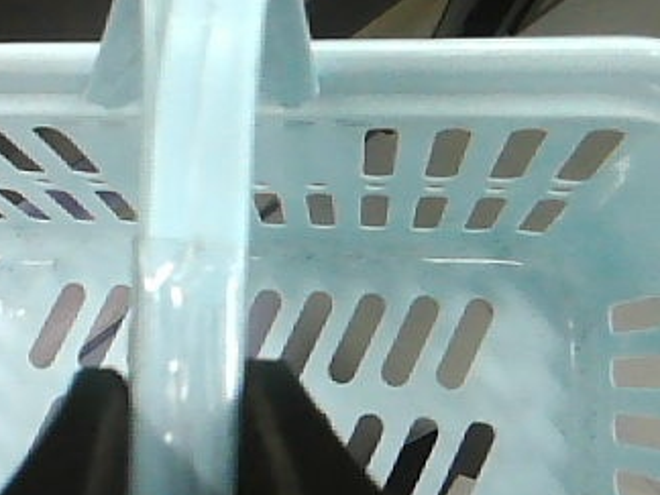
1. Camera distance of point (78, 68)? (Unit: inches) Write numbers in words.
nine inches
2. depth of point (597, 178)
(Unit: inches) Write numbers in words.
eleven inches
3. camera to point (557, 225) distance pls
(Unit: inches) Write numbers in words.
twelve inches
